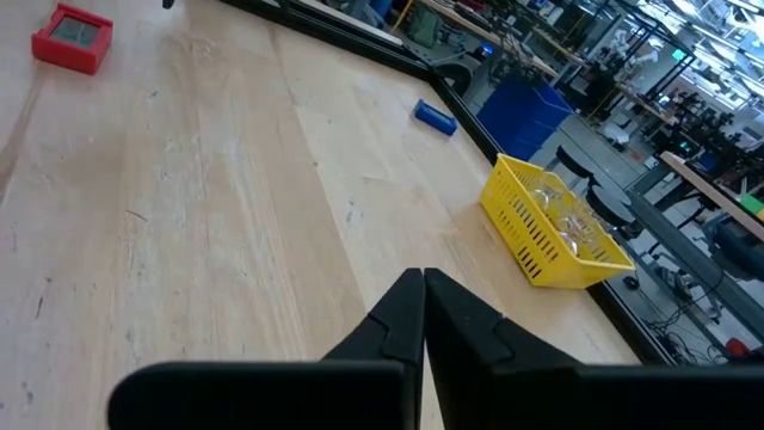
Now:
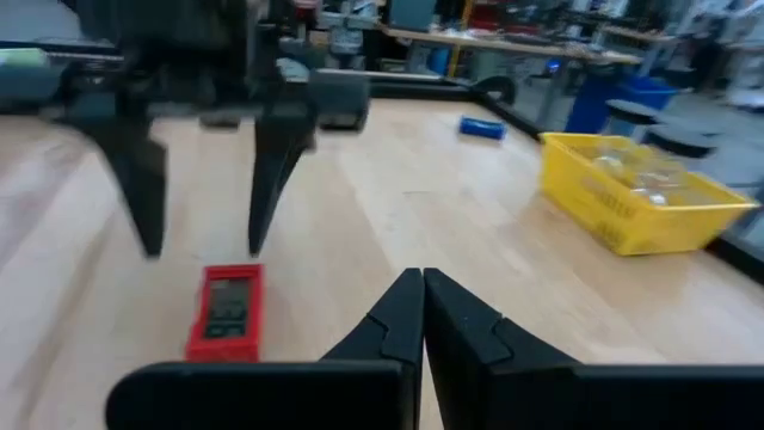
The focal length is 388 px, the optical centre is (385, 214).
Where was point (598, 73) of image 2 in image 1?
[521, 73]
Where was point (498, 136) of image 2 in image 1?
[449, 132]
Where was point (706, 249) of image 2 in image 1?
[588, 288]
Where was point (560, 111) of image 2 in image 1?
[478, 95]
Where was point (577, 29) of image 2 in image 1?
[513, 19]
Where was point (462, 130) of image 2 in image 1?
[417, 115]
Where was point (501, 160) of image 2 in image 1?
[448, 160]
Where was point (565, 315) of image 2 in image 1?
hidden
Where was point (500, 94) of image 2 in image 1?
[454, 83]
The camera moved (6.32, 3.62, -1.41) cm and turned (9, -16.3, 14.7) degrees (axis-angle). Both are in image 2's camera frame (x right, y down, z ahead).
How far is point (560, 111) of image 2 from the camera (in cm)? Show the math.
In image 1: (478, 95)
Lens distortion: small
Corrected for the turn = (478, 95) rotated by (-9, 16.3, -14.7) degrees = (569, 115)
Disparity in x = 569 - 560 = 9 px, too small to triangulate
Depth ≈ 292.4 cm
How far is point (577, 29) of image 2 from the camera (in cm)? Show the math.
In image 1: (513, 19)
Lens distortion: small
Corrected for the turn = (513, 19) rotated by (-9, 16.3, -14.7) degrees = (583, 31)
Disparity in x = 583 - 577 = 6 px, too small to triangulate
Depth ≈ 357.4 cm
